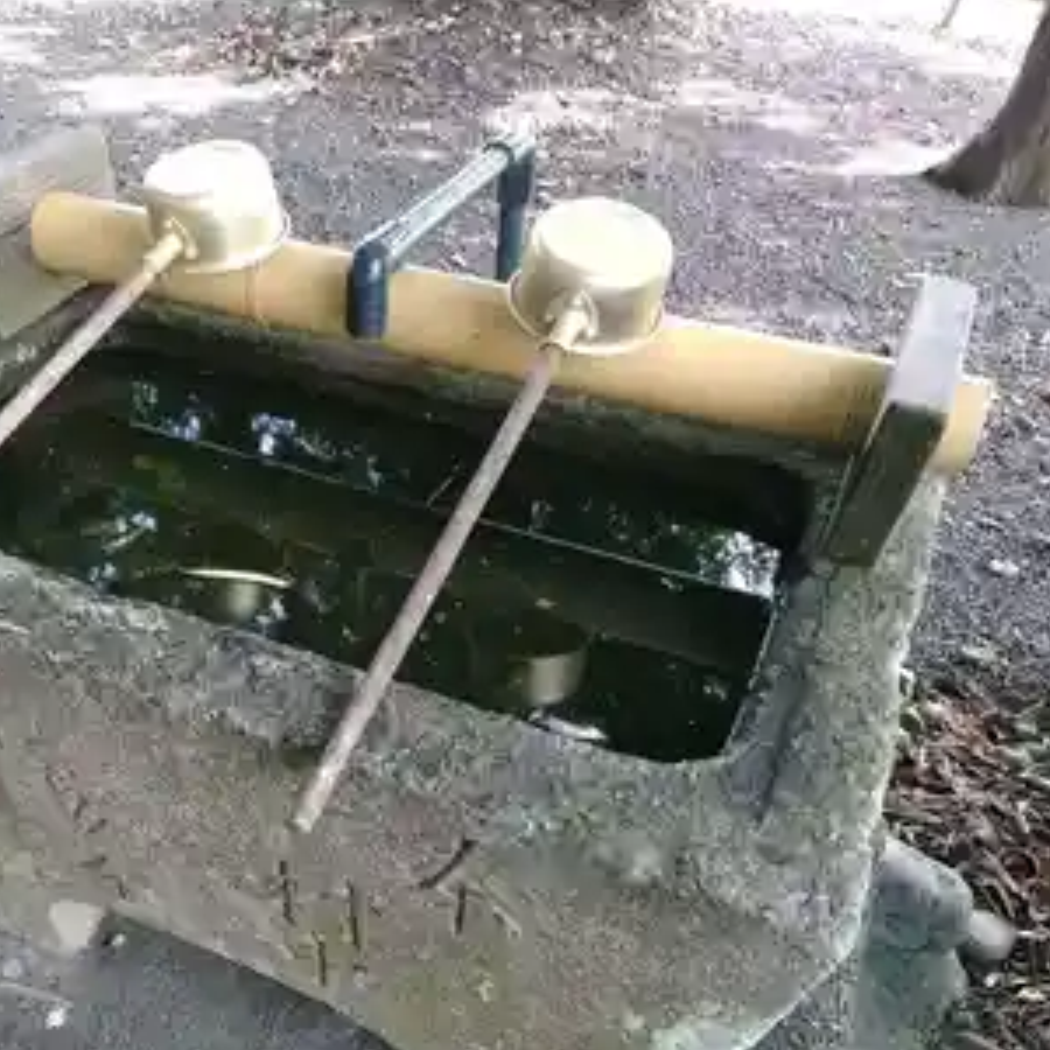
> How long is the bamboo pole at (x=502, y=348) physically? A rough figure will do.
About 592 millimeters
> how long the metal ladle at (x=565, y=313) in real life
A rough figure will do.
About 410 millimeters
